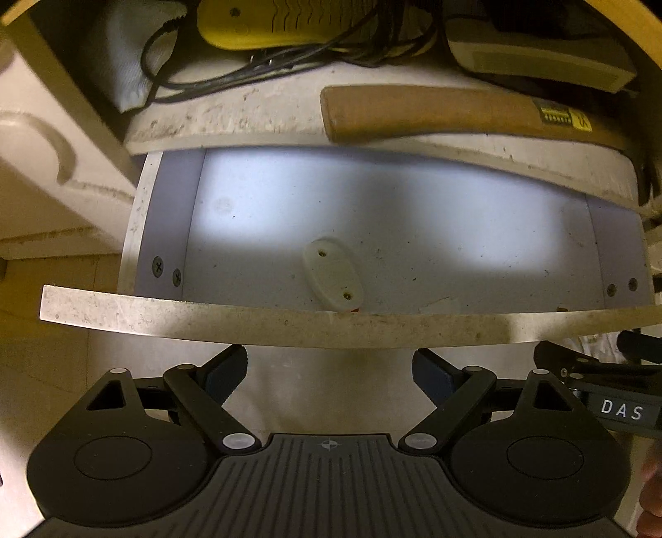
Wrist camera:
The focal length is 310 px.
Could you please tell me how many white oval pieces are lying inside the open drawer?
There is one white oval piece in the drawer.
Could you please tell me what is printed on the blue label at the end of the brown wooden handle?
The label is actually yellow and black, not blue.
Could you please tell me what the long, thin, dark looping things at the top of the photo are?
Black cables.
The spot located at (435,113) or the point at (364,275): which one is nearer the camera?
That would be the spot located at (435,113).
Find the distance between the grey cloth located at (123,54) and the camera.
Close to 112 millimetres.
